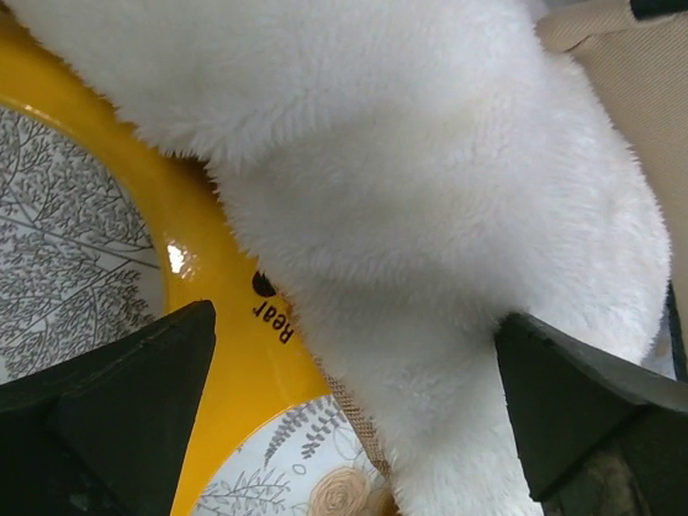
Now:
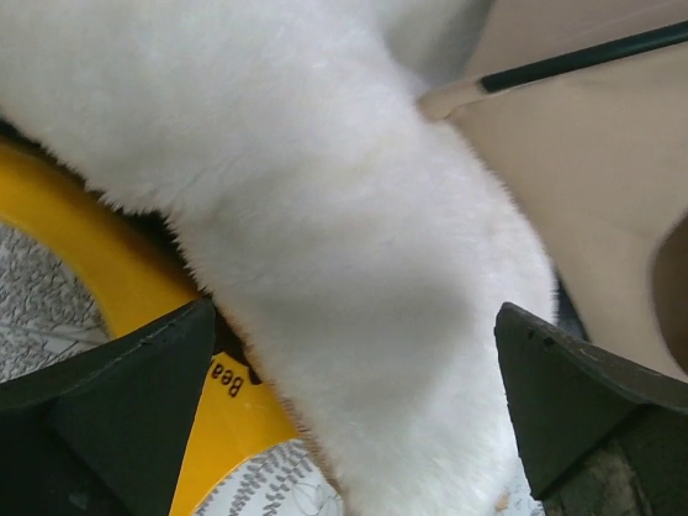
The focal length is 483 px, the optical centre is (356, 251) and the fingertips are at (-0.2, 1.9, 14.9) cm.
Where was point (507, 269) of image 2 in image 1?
[623, 257]
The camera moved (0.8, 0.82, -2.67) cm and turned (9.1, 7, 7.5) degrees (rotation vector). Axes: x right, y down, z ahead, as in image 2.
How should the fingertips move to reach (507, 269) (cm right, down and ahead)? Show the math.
In image 1: (623, 257)
Lens distortion: small
Without the rotation = (623, 257) rotated by (-9.1, -7, -7.5) degrees = (556, 302)
Disparity in x = 556 - 507 = 49 px
Pixels from centre = 556 - 356 = 200 px
Depth = (focal length * move right - pixels from centre * move ahead) / disparity = (483 * 0.8 - 200 * (-2.67)) / 49 = (386.4 - (-534)) / 49 = 920.4 / 49 = 18.8 cm
Right of the camera = (x - centre x) * depth / focal length = (507 - 356) * 18.8 / 483 = 5.9 cm
Down from the camera = (y - centre y) * depth / focal length = (269 - 251) * 18.8 / 483 = 0.7 cm
From the fingertips = (right, down, depth) - fingertips = (5.9, 0.7, 18.8) - (-0.2, 1.9, 14.9) = (6.1, -1.2, 3.9) cm
Would closing now pinch that exact spot? no
